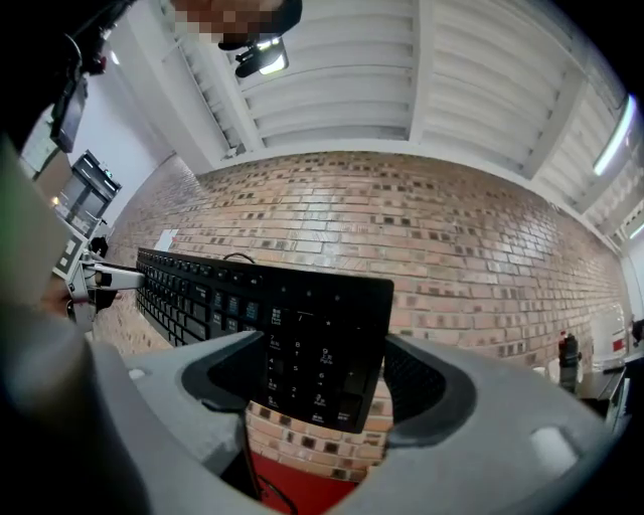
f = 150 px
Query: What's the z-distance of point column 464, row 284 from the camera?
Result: It's about 46.7 centimetres away.
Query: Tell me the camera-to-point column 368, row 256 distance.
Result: It's about 58.3 centimetres away.
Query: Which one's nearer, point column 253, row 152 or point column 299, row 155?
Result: Point column 299, row 155, I think.
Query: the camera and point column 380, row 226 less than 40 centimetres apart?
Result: Nope
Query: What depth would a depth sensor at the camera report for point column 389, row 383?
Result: Roughly 8.2 centimetres from the viewpoint.
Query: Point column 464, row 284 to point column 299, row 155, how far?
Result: That's roughly 131.6 centimetres.
